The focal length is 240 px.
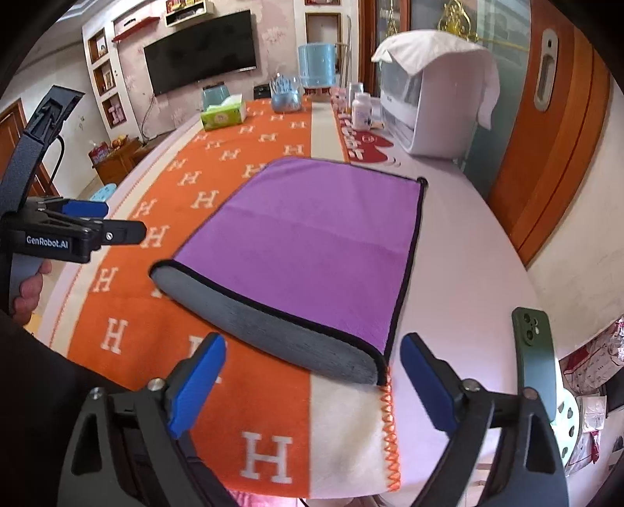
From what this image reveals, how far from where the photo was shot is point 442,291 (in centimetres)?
25.0

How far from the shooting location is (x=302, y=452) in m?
0.16

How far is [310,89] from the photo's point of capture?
718 millimetres

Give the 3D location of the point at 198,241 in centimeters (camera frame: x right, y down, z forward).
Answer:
(-16.1, -3.7, 30.6)

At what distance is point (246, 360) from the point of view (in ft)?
0.69

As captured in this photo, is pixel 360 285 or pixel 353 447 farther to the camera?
pixel 360 285

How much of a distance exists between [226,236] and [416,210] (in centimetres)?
27.9

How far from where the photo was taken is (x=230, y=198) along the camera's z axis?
363 millimetres

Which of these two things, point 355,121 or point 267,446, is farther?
point 355,121

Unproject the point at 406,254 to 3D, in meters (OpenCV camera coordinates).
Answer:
(0.116, -0.018, 0.279)

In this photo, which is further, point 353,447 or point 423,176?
point 423,176

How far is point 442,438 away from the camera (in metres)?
0.15

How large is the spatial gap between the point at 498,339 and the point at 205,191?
506 mm

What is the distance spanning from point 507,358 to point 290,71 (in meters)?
2.38

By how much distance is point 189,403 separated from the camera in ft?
0.24

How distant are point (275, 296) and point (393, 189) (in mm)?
258

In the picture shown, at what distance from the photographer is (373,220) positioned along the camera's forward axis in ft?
1.04
